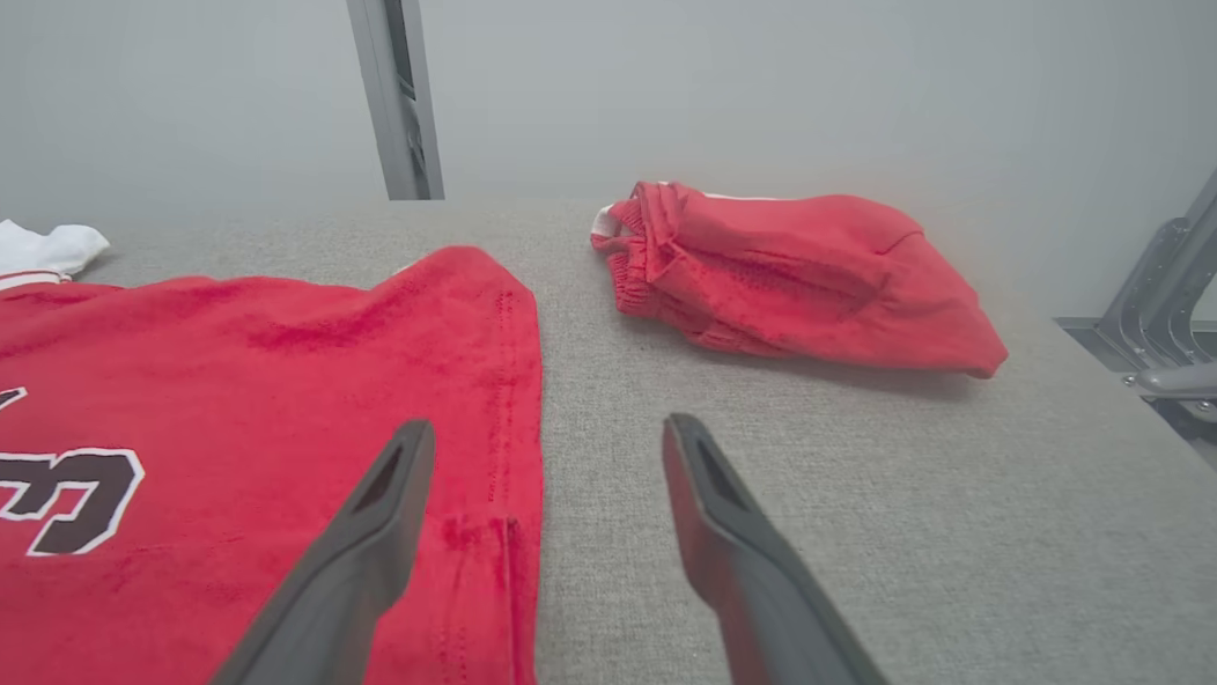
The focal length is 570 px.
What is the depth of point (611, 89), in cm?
61.9
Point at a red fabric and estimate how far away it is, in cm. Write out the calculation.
Pixel: (814, 278)
Endpoints: (608, 255), (974, 292)
Size in pixels = √((974 − 608)² + (292 − 255)²) = 368 px
Real size ≈ 15.6 cm
Depth = focal length × real size ÷ size in pixels = 570 × 15.6 ÷ 368 = 24.2 cm
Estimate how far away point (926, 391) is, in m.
0.238
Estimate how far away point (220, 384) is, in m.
0.238
